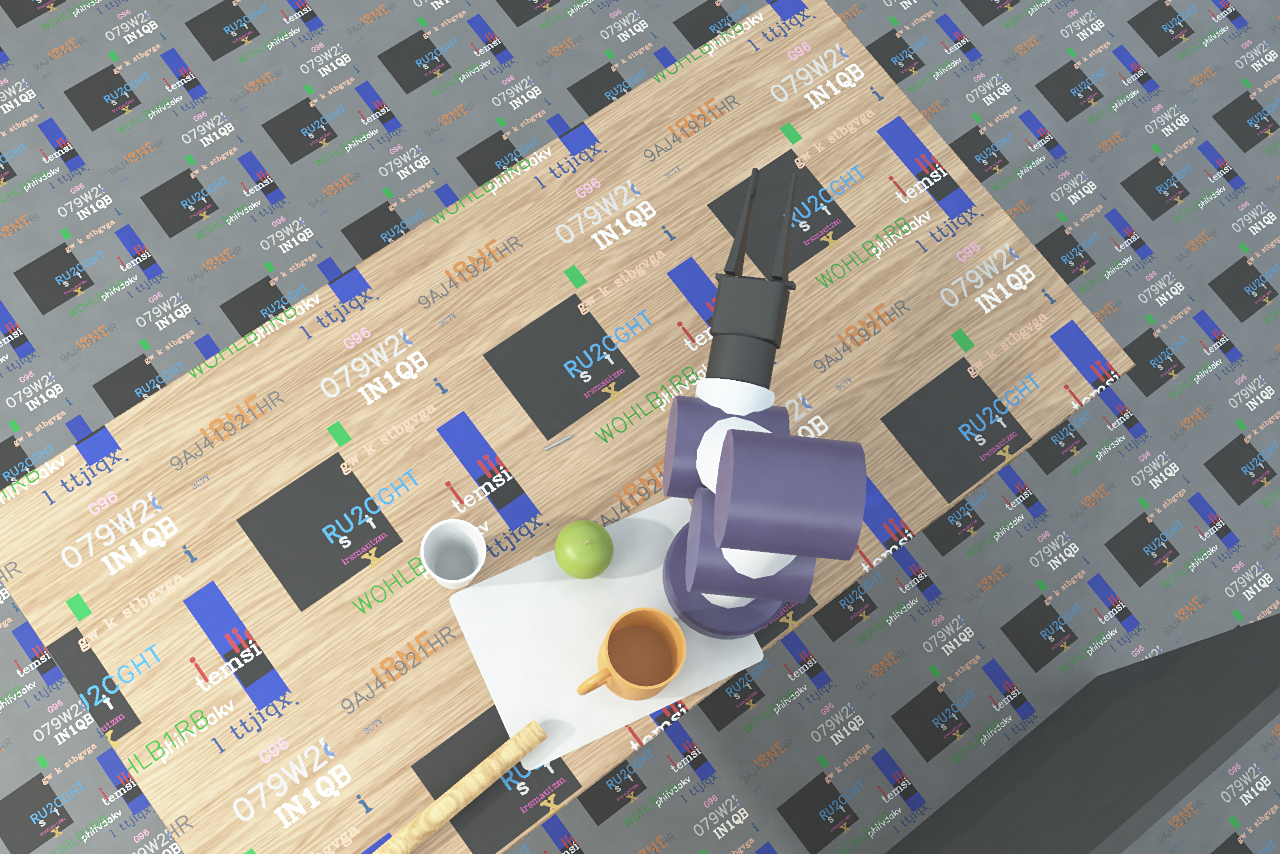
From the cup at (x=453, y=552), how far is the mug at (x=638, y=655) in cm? ~24 cm
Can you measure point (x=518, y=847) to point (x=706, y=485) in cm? ~101 cm
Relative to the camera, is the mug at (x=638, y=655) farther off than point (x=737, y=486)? yes
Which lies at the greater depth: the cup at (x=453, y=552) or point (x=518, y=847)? point (x=518, y=847)
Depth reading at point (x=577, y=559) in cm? ~168 cm
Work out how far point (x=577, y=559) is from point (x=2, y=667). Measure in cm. ~115 cm
